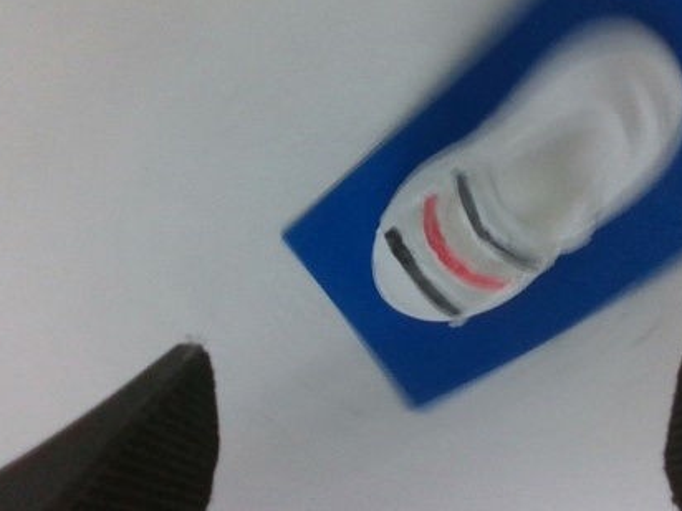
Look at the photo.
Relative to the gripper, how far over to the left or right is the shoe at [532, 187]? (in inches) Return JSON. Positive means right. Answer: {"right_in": 1.4}
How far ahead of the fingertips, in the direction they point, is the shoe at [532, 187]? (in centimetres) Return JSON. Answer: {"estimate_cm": 12.0}
